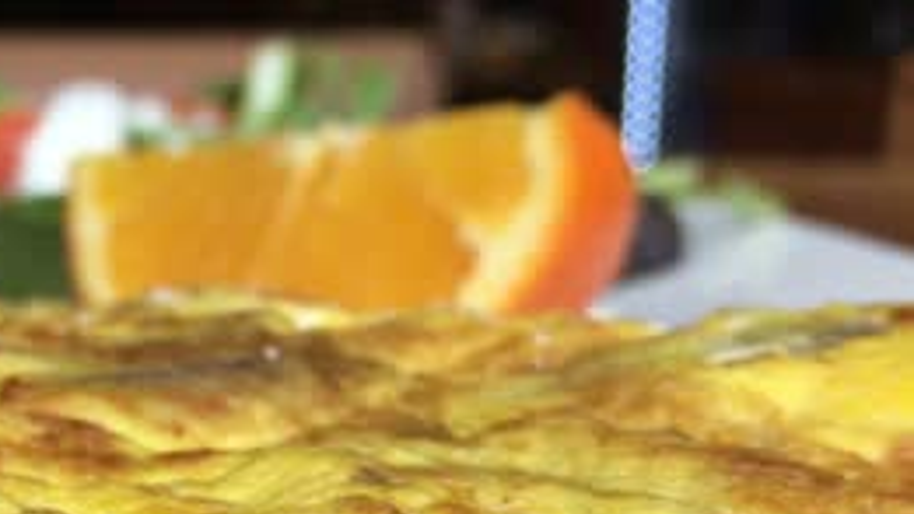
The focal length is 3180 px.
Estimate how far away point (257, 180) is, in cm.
39.0
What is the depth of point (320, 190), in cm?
38.4
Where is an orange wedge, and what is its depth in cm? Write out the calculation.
Position in the image: (369, 215)
Endpoints: (68, 229), (635, 201)
Apparent size = √((635 - 68)² + (229 - 201)²) = 568 px
Physical size ≈ 6.7 cm
Distance = focal length · physical size / apparent size = 3180 · 6.7 / 568 = 37.5 cm
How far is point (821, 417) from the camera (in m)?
0.26
